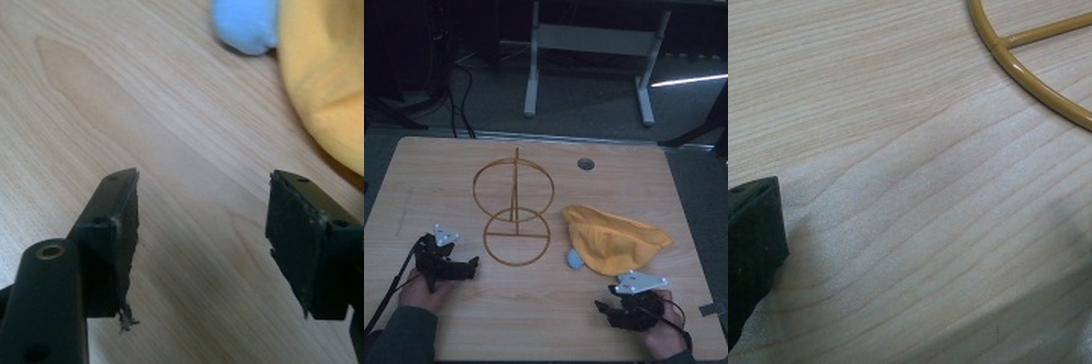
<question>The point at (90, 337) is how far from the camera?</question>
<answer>approximately 109mm</answer>
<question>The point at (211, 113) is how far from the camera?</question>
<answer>approximately 148mm</answer>
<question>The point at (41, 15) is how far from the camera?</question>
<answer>approximately 169mm</answer>
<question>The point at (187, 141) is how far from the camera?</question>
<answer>approximately 141mm</answer>
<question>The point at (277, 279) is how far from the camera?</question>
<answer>approximately 119mm</answer>
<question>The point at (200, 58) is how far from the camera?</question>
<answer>approximately 161mm</answer>
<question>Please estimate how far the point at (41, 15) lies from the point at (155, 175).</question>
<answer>approximately 111mm</answer>
